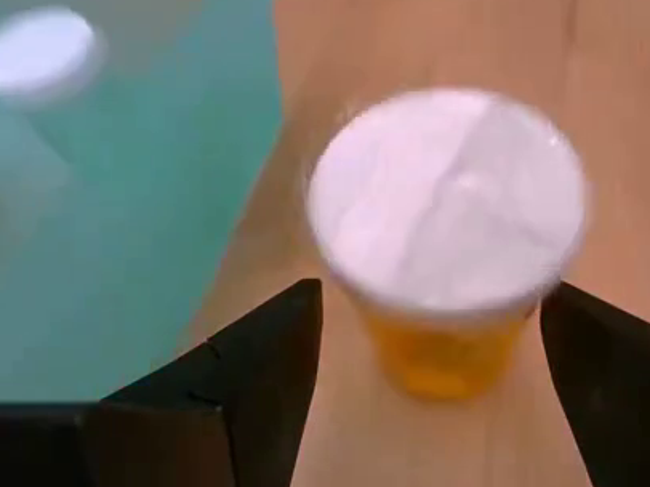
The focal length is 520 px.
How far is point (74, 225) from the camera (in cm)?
16.7
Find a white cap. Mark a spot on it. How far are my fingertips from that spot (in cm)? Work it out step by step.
Where the fingertips would meet: at (434, 309), depth ≈ 11.0 cm
White cap: at (447, 197), depth ≈ 9.0 cm
Forward = object depth − fingertip depth = 9.0 − 11.0 = -2.0 cm
Right of the fingertips ≈ 0.1 cm
Down from the fingertips ≈ -2.3 cm
Straight-line distance = √(forward² + right² + down²) = √((-2.0)² + 0.1² + (-2.3)²) = 3.0 cm
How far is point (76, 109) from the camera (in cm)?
12.2
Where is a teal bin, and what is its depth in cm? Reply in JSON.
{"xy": [40, 317], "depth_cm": 15.1}
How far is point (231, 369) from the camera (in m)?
0.068
